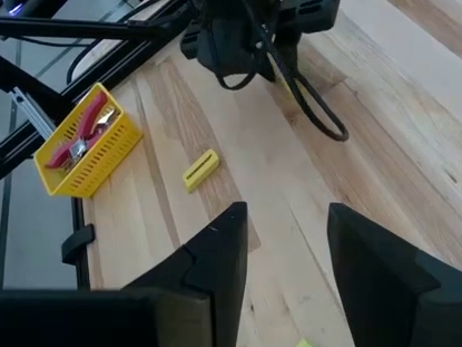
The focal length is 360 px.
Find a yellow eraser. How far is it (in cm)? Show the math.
Pixel: (205, 164)
Edge pixels: (185, 185), (216, 154)
Apparent size = √((216 - 185)² + (185 - 154)²) = 44 px
Physical size ≈ 5.4 cm
Distance = focal length × physical size / apparent size = 360 × 5.4 / 44 = 44.2 cm
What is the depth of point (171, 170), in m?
0.475
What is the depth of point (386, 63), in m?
0.390
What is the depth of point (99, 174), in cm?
51.4
